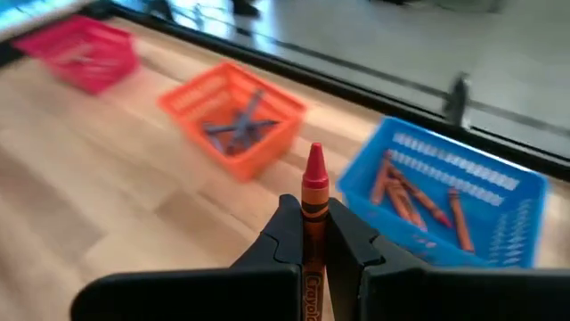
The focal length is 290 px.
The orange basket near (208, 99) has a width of 15.1 cm.
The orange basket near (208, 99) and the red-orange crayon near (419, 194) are 28.8 cm apart.
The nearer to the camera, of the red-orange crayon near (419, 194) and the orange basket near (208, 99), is the red-orange crayon.
